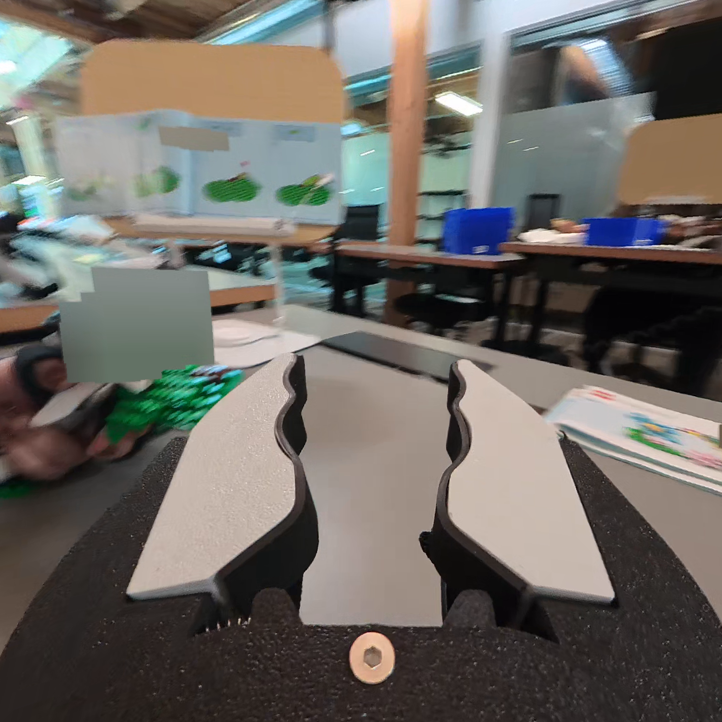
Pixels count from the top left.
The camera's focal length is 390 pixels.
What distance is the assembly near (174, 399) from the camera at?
8.9 in
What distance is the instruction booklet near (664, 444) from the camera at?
12.4 in
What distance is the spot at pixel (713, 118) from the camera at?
44.4 in
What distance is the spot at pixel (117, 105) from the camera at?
21.3 in
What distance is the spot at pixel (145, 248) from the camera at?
31.5 in
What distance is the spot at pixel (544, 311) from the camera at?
74.1 in
